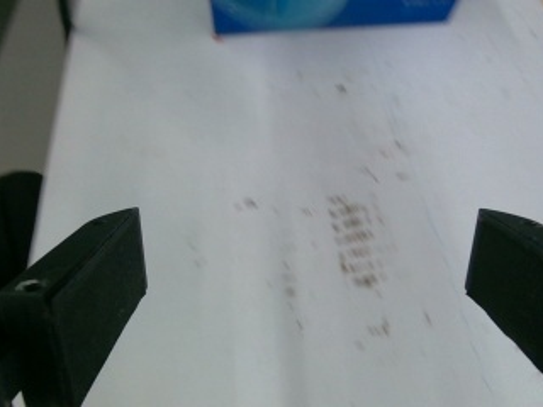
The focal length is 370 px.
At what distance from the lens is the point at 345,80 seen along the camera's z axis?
13.65 inches

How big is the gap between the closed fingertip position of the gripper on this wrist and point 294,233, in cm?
16.6

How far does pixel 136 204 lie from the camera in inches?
11.26

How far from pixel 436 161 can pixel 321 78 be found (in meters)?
0.129

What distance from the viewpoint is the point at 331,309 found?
25.3 cm

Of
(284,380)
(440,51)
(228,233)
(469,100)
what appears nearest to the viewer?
(284,380)

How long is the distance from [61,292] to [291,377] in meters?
0.202

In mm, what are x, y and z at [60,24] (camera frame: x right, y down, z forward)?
(-750, -636, 1297)

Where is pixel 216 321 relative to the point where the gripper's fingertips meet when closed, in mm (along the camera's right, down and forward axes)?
(-46, 73, 136)

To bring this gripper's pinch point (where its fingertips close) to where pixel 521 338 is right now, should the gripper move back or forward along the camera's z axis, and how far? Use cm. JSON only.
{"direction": "back", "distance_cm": 3.2}

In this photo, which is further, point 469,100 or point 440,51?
point 440,51

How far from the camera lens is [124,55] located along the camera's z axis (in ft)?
1.173

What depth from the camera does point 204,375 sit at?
0.233 metres

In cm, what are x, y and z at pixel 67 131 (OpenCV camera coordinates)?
(-17.6, -6.2, 31.6)

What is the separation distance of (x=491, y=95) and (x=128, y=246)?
366 millimetres

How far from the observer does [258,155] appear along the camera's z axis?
0.308m

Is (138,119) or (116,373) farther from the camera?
(138,119)

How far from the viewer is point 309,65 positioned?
1.162 feet

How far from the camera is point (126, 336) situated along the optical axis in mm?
243

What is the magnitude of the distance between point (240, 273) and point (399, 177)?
15.0cm

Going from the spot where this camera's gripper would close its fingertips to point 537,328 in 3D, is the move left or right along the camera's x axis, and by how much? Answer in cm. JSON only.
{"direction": "right", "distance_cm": 4.6}

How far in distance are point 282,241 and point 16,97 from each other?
4.106ft

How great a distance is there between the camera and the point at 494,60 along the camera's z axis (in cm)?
36.2

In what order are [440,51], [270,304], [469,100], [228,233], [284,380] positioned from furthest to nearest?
[440,51] > [469,100] > [228,233] > [270,304] > [284,380]

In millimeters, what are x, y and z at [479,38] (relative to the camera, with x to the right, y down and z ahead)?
(213, -170, 376)

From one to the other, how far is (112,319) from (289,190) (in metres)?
0.222
